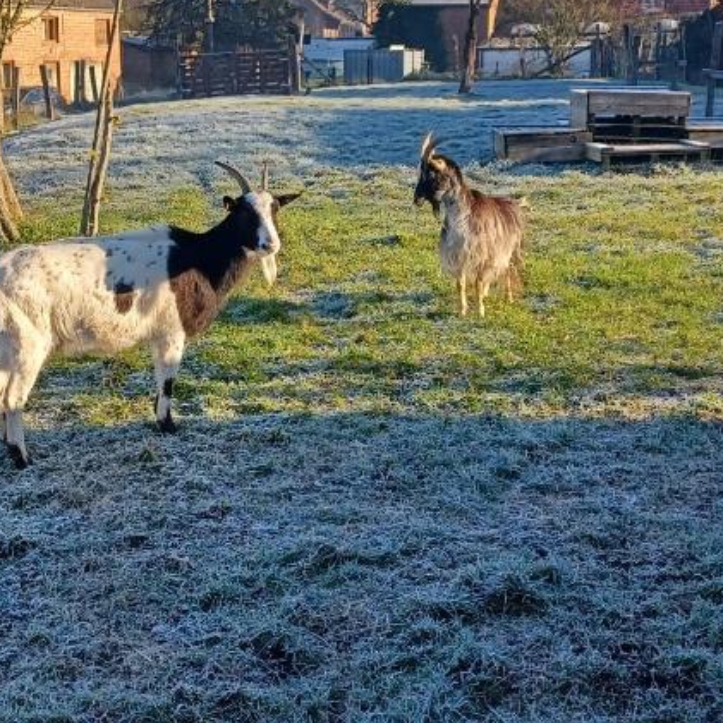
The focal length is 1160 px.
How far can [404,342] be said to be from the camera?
8.68 metres

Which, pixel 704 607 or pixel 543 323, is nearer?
pixel 704 607

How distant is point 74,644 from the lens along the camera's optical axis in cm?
479

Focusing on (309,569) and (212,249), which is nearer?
(309,569)

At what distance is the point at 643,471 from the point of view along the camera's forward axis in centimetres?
629

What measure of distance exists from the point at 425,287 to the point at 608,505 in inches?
179

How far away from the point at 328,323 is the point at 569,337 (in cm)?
188

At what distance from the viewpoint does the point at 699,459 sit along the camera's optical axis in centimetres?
643

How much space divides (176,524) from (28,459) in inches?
52.6

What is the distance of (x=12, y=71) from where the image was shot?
34360mm

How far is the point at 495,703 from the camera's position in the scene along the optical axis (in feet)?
14.1

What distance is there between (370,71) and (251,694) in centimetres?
4563

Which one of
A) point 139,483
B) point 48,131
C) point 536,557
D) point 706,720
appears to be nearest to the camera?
point 706,720

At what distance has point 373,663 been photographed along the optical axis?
4531 millimetres

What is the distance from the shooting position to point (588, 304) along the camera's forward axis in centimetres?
949

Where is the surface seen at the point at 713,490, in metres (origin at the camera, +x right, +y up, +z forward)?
(1.78, -0.65, 6.02)

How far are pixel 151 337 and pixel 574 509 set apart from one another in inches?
107

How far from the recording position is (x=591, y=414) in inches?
281

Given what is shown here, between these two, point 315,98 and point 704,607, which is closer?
point 704,607

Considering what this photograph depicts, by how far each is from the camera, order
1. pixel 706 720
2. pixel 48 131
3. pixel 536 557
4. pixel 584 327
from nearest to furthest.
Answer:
pixel 706 720 → pixel 536 557 → pixel 584 327 → pixel 48 131

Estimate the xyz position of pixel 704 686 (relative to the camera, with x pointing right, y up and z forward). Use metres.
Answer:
(1.24, -1.17, 4.33)

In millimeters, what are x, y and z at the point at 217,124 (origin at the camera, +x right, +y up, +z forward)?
(-2799, 4599, 22115)

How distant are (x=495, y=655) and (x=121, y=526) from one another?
2205 mm
